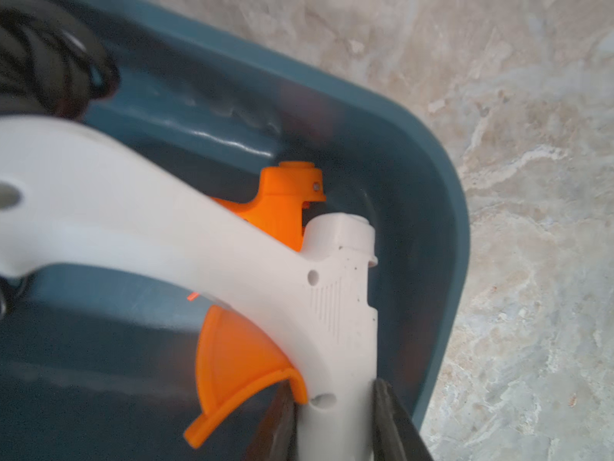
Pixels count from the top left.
What's the approach distance from the fingertips to the dark teal storage box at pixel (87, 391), in cm? Number only.
Answer: 3
Sideways move to line up with the dark teal storage box, please. Answer in cm.
Answer: left by 14
